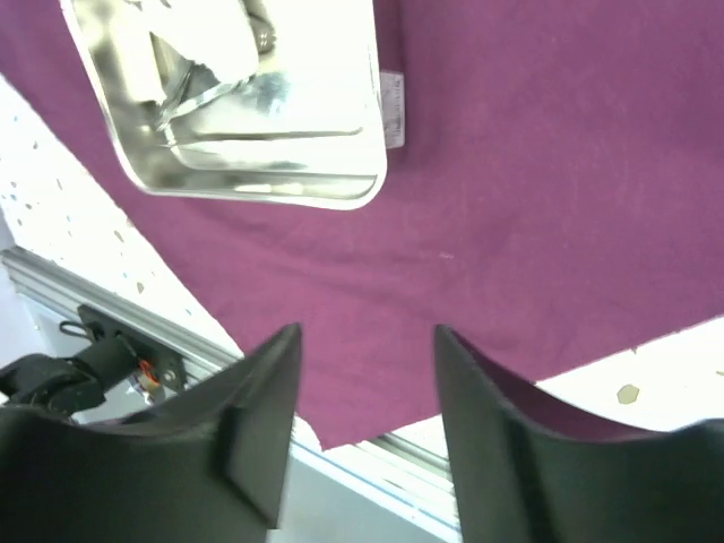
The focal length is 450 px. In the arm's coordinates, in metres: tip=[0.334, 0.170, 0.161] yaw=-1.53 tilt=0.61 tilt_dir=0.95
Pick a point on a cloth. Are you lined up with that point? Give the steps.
Cloth: pixel (543, 204)
Spot straight below the gripper: (490, 201)
Offset right in the picture ≈ 0.029 m
Offset up in the picture ≈ 0.003 m
Picture right, in the arm's axes = (cos(yaw), sin(yaw)) = (cos(-1.53), sin(-1.53)) = (0.041, -0.999)
Picture up, in the arm's axes = (-sin(yaw), cos(yaw)) = (0.999, 0.041)
Move = offset right × picture right + offset up × picture up = 0.029 × (0.041, -0.999) + 0.003 × (0.999, 0.041) = (0.004, -0.029) m
New position = tip + move = (0.334, 0.170) + (0.004, -0.029) = (0.338, 0.141) m
Distance to move = √(0.004² + (-0.029)²) = 0.029 m
Lined up (within 0.02 m)? 0.029 ≥ 0.02, so no
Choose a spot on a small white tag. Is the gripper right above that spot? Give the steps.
Small white tag: pixel (393, 108)
Spot straight below the gripper: (490, 201)
Offset right in the picture ≈ -0.056 m
Offset up in the picture ≈ 0.050 m
Picture right, in the arm's axes = (cos(yaw), sin(yaw)) = (cos(-1.53), sin(-1.53)) = (0.041, -0.999)
Picture up, in the arm's axes = (-sin(yaw), cos(yaw)) = (0.999, 0.041)
Move = offset right × picture right + offset up × picture up = -0.056 × (0.041, -0.999) + 0.050 × (0.999, 0.041) = (0.048, 0.058) m
New position = tip + move = (0.334, 0.170) + (0.048, 0.058) = (0.382, 0.228) m
Distance to move = √(0.048² + 0.058²) = 0.075 m
Lined up (within 0.02 m)? 0.075 ≥ 0.02, so no
